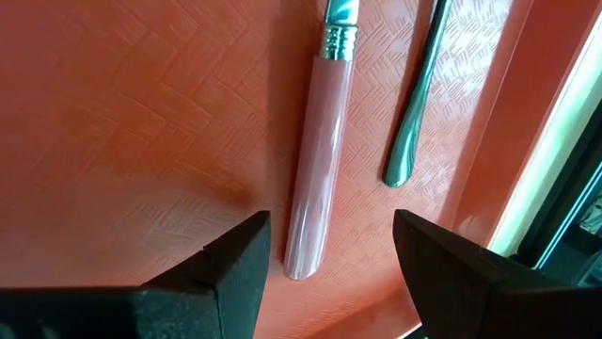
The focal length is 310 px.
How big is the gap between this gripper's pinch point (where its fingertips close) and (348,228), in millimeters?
45

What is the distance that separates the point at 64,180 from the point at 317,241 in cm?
8.7

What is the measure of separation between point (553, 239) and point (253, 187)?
0.31 meters

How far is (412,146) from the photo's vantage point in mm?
135

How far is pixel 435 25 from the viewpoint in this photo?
0.11 meters

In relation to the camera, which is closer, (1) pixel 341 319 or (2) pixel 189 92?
(2) pixel 189 92

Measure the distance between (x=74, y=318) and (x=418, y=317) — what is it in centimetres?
21.7

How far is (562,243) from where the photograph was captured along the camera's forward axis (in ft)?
0.95

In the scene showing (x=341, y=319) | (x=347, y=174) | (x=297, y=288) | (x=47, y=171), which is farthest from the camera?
(x=341, y=319)

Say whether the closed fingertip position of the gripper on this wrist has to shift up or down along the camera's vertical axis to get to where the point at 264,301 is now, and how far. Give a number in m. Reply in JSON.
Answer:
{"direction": "down", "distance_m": 0.045}

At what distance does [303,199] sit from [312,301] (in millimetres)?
83

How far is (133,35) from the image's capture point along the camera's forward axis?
2.80 inches

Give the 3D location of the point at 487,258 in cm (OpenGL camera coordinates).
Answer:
(4.2, -2.0, -7.0)

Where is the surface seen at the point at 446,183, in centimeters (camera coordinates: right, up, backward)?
(8.1, -0.7, -17.7)

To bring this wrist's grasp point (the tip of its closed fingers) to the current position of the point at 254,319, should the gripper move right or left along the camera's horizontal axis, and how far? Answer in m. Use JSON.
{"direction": "left", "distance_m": 0.025}

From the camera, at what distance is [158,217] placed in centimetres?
9.8

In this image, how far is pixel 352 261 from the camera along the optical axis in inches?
6.65

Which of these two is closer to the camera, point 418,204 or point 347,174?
point 347,174

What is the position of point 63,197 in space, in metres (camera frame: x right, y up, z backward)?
(-0.065, -0.007, -0.081)

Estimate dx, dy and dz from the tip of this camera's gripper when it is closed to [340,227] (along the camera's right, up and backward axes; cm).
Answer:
(0.5, -0.9, -3.9)

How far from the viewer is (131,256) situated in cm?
10.0

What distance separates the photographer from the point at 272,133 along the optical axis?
103 millimetres

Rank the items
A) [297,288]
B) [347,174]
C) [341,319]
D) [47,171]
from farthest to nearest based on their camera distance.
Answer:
[341,319] → [297,288] → [347,174] → [47,171]

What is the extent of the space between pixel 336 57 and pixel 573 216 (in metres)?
0.30

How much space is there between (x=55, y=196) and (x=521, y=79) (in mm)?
191

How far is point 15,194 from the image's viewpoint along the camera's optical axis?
0.247 ft
